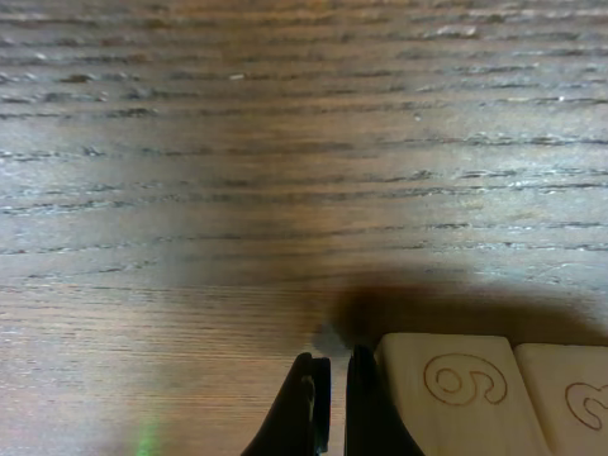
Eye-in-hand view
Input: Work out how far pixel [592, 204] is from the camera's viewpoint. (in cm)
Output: ~6.2 cm
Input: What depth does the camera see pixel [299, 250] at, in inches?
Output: ~2.8 in
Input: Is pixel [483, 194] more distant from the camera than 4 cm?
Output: yes
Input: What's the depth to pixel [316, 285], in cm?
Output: ~7.9 cm
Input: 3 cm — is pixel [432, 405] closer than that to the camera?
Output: no
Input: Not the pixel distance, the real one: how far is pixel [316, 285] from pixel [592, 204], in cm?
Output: ~4.8 cm
